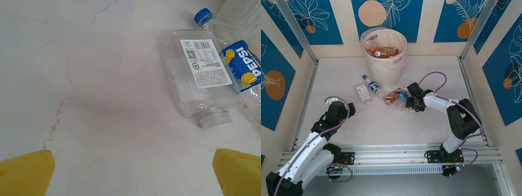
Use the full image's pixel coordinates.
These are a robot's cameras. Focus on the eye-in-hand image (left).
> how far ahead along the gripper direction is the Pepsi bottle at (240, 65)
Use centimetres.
Ignoring sideways offset, the Pepsi bottle at (240, 65) is ahead of the fingertips along the approach axis by 18.7 centimetres.
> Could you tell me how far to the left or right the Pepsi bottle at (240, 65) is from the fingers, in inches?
Lining my fingers up with the Pepsi bottle at (240, 65) takes a sideways move of 6.9 inches to the right.
